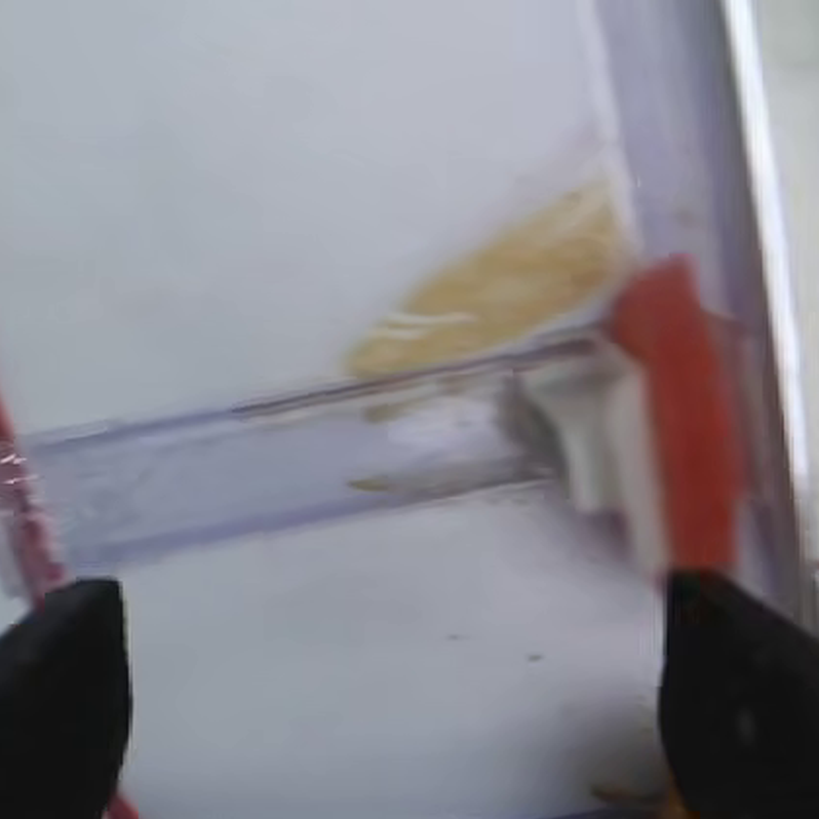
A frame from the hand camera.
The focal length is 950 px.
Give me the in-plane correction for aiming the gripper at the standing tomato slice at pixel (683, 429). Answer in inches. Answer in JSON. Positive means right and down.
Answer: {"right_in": 2.1, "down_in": -0.1}
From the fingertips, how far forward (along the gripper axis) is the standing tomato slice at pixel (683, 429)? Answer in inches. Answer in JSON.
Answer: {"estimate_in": 2.5}
